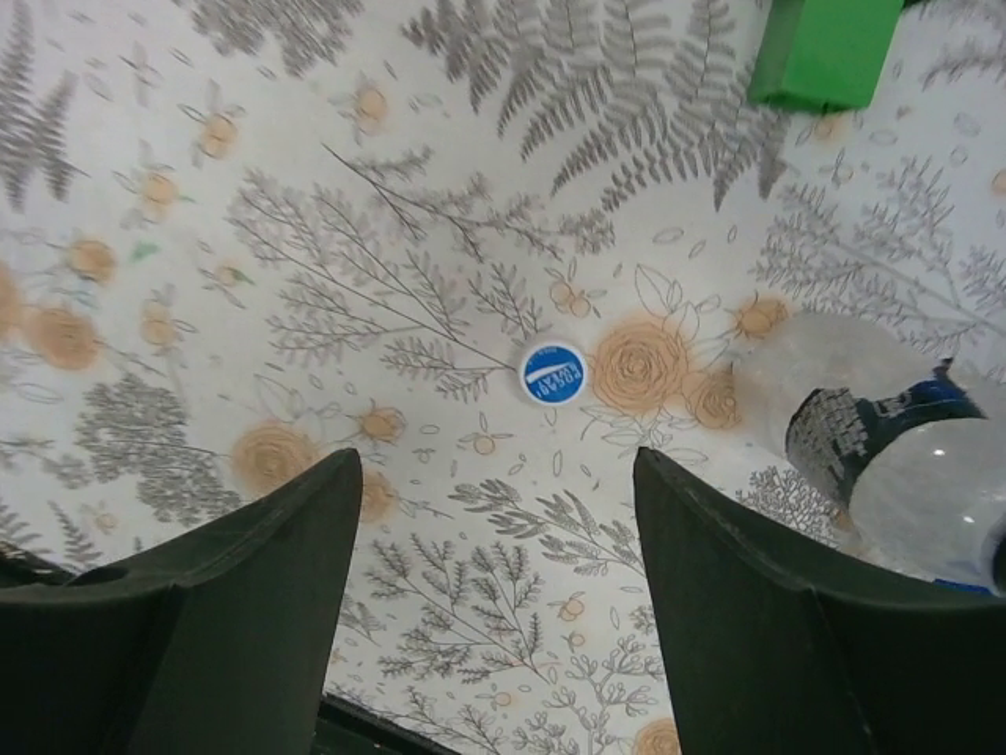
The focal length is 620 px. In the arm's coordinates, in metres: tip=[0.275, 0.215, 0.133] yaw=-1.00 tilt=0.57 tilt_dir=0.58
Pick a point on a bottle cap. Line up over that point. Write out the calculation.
Bottle cap: at (554, 368)
Going straight down, the gripper lands at: (503, 344)
Error right in the image ≈ 0.022 m
Error up in the image ≈ -0.007 m
Image right, in the arm's axes = (cos(yaw), sin(yaw)) = (cos(-1.00), sin(-1.00)) = (0.540, -0.841)
Image up, in the arm's axes = (-sin(yaw), cos(yaw)) = (0.841, 0.540)
Move = error right * image right + error up * image up = 0.022 * (0.540, -0.841) + (-0.007) * (0.841, 0.540) = (0.006, -0.022) m
Goal = tip + move = (0.275, 0.215) + (0.006, -0.022) = (0.281, 0.193) m
Distance to move = sqrt(0.006^2 + (-0.022)^2) = 0.023 m
Lined up already (within 0.02 m)? 0.023 >= 0.02, so no
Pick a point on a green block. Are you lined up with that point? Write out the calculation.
Green block: at (822, 54)
Going straight down, the gripper lands at: (503, 344)
Error right in the image ≈ 0.107 m
Error up in the image ≈ 0.108 m
Image right, in the arm's axes = (cos(yaw), sin(yaw)) = (cos(-1.00), sin(-1.00)) = (0.540, -0.841)
Image up, in the arm's axes = (-sin(yaw), cos(yaw)) = (0.841, 0.540)
Move = error right * image right + error up * image up = 0.107 * (0.540, -0.841) + 0.108 * (0.841, 0.540) = (0.149, -0.032) m
Goal = tip + move = (0.275, 0.215) + (0.149, -0.032) = (0.424, 0.183) m
Distance to move = sqrt(0.149^2 + (-0.032)^2) = 0.152 m
Lined up (within 0.02 m)? 0.152 >= 0.02, so no
